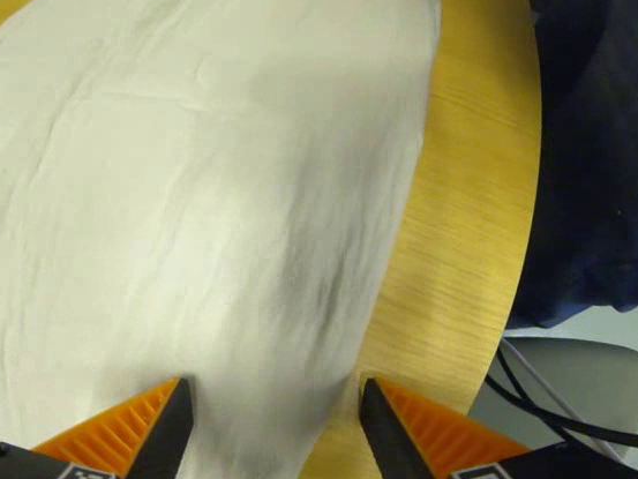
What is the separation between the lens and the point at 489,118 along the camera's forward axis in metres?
0.189

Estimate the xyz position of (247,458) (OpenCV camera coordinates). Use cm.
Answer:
(-3.0, 11.8, 14.4)

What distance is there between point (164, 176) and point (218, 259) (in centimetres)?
5.9

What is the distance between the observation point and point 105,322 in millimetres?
159

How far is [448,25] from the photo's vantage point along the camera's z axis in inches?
8.21

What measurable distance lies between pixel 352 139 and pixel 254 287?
0.322 feet

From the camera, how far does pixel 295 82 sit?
19.2 cm

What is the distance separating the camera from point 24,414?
14.0 cm

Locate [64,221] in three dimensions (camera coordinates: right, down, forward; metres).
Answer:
(-0.142, -0.012, 0.171)

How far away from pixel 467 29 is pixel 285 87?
0.147 metres

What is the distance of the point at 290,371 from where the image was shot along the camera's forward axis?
0.509 ft

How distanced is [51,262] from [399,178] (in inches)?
7.66

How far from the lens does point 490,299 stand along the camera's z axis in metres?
0.164

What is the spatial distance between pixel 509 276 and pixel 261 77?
0.181 m

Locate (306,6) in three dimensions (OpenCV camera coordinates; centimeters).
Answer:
(-0.3, -18.4, 20.9)

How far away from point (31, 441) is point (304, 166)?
24.3 cm

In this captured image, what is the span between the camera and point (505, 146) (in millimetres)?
184

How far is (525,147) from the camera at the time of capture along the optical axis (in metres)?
0.184
